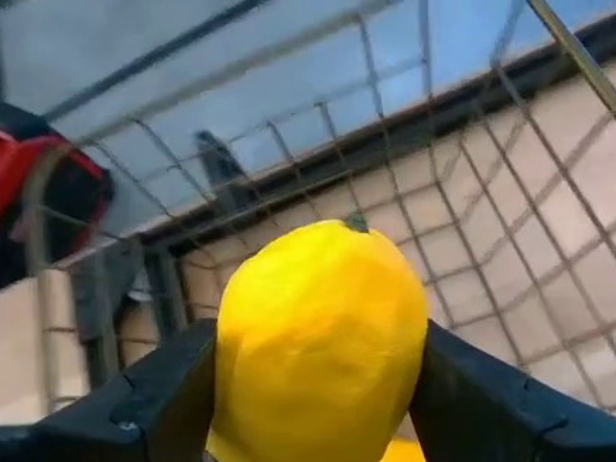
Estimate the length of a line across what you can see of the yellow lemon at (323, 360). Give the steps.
Actual size ~ 4.0 cm
Edge pixels: (216, 351), (418, 368)
Size in the image = sqrt((418 - 216)**2 + (368 - 351)**2) = 203 px
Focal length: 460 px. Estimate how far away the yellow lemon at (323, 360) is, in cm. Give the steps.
Distance from the camera = focal length * actual size / size in the image = 460 * 4.0 / 203 = 9.1 cm
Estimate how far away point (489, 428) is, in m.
0.07
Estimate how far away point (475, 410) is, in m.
0.07
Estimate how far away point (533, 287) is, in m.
0.24
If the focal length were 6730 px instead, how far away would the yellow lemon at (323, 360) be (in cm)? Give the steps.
Distance from the camera = focal length * actual size / size in the image = 6730 * 4.0 / 203 = 132.6 cm
